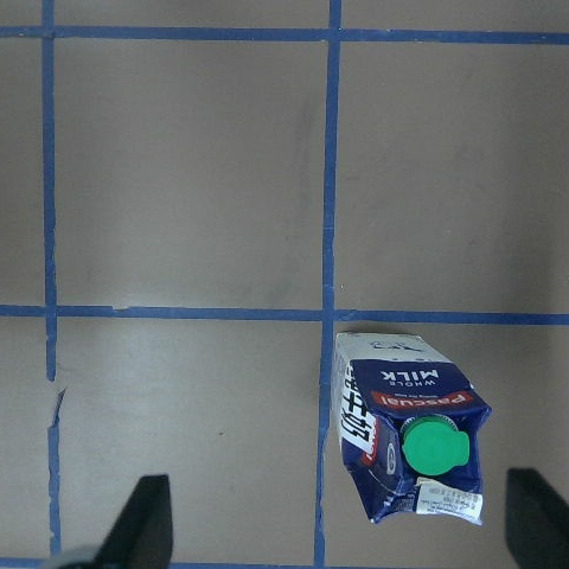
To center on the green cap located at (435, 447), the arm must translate right.
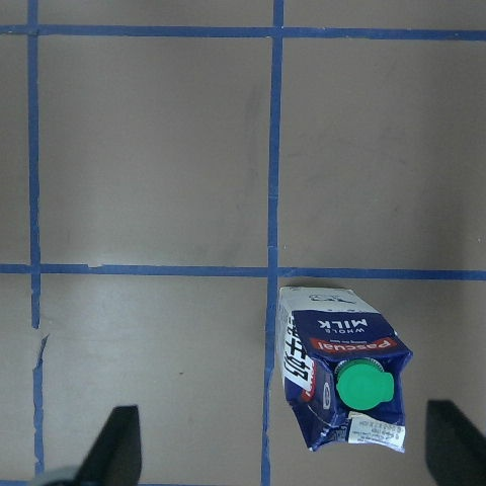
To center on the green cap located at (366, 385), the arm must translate right.
